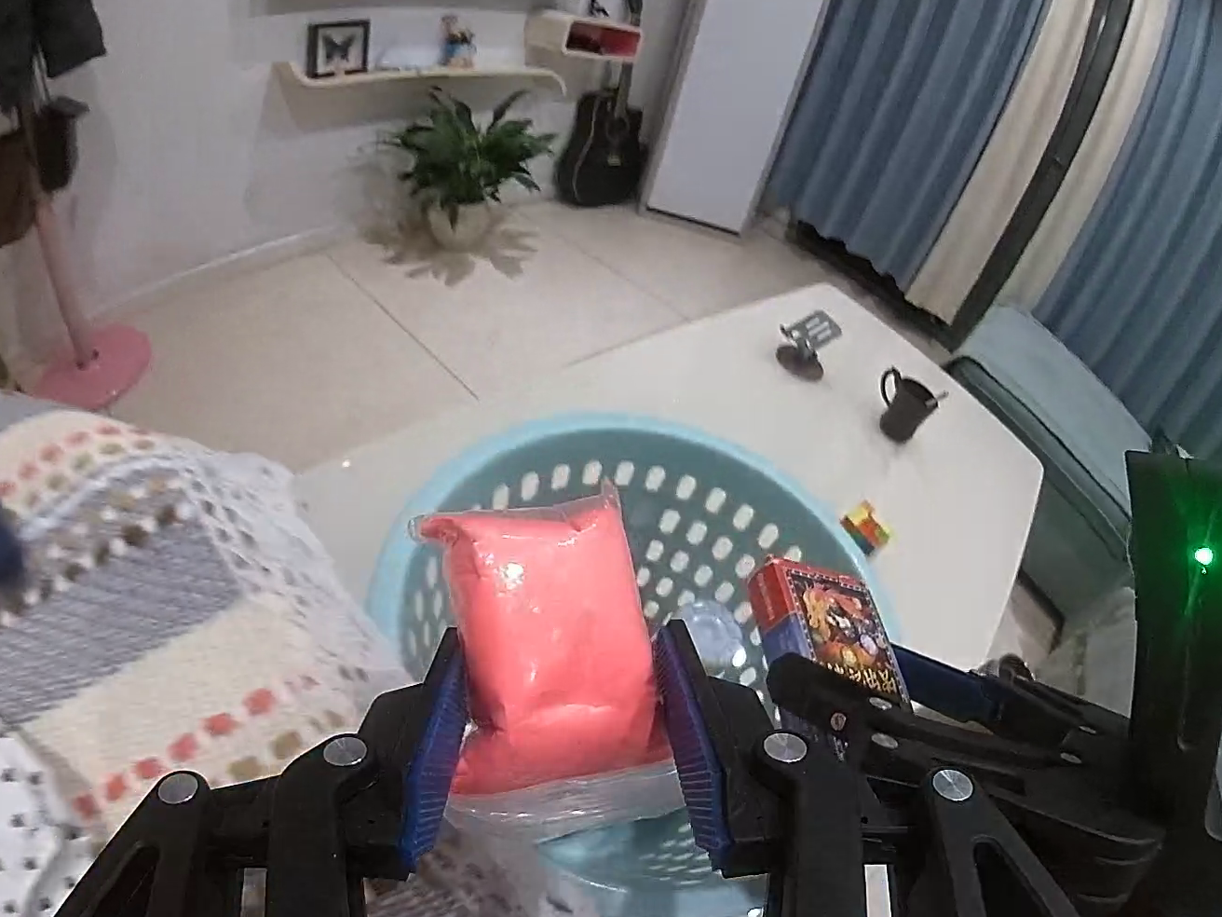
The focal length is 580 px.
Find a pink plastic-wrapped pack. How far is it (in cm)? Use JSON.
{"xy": [565, 746], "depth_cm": 10.0}
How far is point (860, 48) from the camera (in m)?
1.626
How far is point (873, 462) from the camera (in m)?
0.793
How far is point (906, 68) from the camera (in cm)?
151.5
